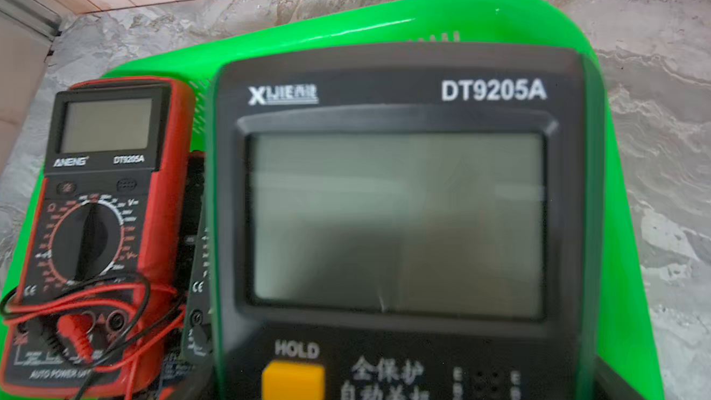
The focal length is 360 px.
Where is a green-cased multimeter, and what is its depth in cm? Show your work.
Position in the image: (406, 246)
Edge pixels: (212, 268), (598, 268)
Apparent size = 598 - 212 = 386 px
True size ≈ 8.2 cm
Distance from the camera = focal length · true size / apparent size = 360 · 8.2 / 386 = 7.6 cm
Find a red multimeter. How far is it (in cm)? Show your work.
Position in the image: (90, 300)
Edge pixels: (32, 230), (176, 246)
Apparent size = √((176 - 32)² + (246 - 230)²) = 145 px
True size ≈ 9.0 cm
Distance from the camera = focal length · true size / apparent size = 360 · 9.0 / 145 = 22.3 cm
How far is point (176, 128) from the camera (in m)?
0.245
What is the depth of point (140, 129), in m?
0.238
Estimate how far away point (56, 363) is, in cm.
20.4
